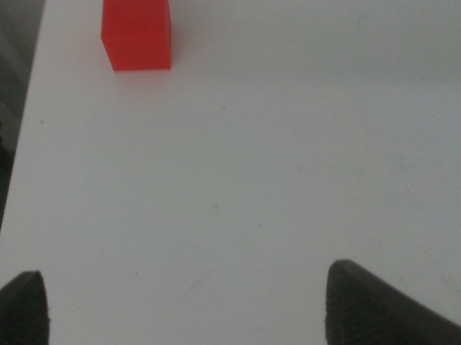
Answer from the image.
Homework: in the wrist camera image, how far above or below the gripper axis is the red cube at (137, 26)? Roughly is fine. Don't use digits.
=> Up fifty-seven millimetres.
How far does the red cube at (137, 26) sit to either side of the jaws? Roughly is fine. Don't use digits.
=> Left thirty-five millimetres.
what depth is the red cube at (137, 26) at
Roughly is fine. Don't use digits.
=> Three hundred sixty-six millimetres.
